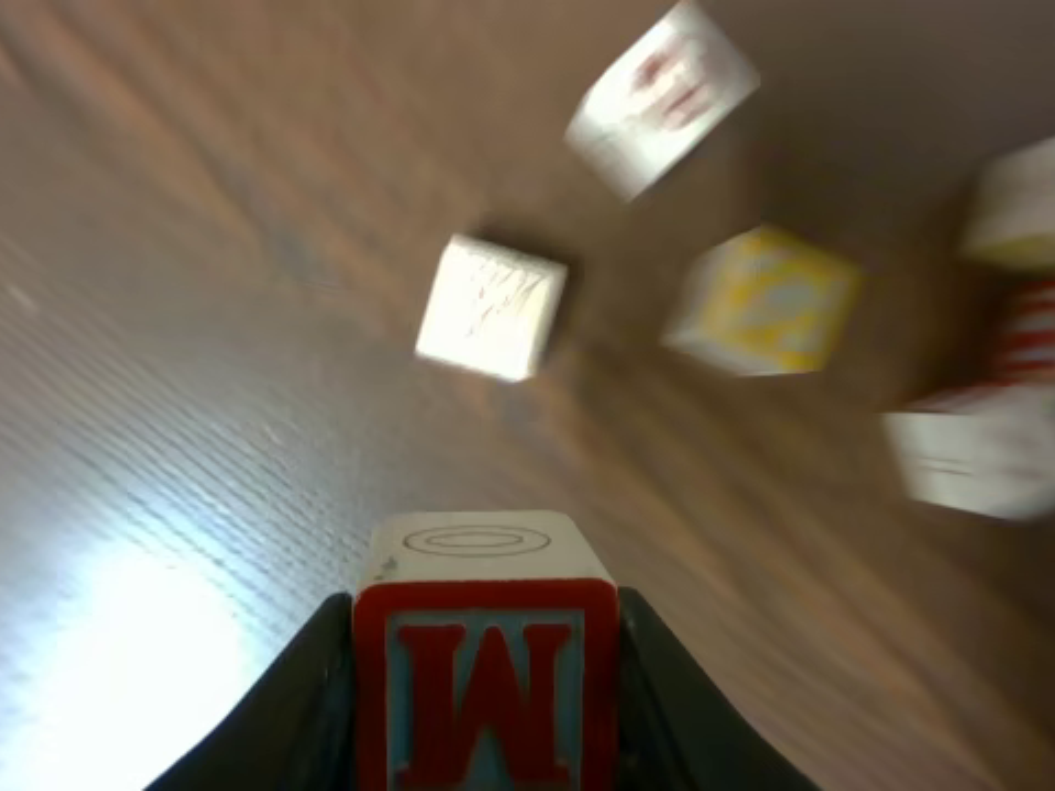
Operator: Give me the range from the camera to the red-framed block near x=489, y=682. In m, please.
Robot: The depth is 0.08 meters.
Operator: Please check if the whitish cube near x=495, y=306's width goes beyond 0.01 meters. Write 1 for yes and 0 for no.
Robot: 1
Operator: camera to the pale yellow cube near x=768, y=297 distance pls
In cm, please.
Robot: Maybe 18 centimeters.
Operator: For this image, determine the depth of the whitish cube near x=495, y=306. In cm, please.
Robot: Approximately 17 centimeters.
